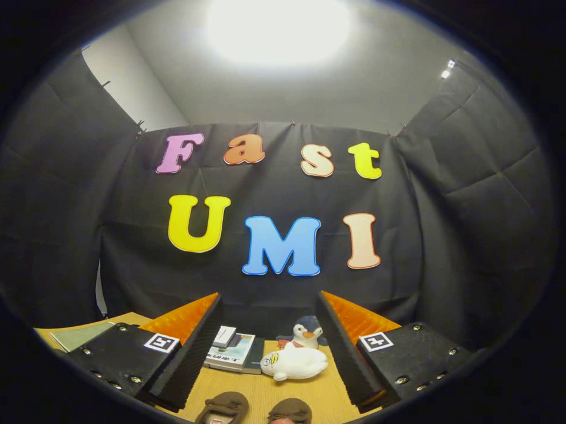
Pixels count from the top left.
From the camera's point of view, which is nearer: the penguin toy located at (306, 333) or the spot at pixel (133, 178)?
the penguin toy located at (306, 333)
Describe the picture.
A two-fingered gripper faces a wooden table with a penguin toy, a white plush toy and other items, in front of a black cloth backdrop with colourful letters spelling "Fast UMI".
Estimate the real-world distance between the penguin toy located at (306, 333) and the white plush toy located at (296, 363). A rough figure will do.
129mm
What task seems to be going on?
The open gripper may be about to pick something up, but the exact task isn't clear.
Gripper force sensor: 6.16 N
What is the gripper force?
6.16 N
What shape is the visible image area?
Roughly oval, with dark corners
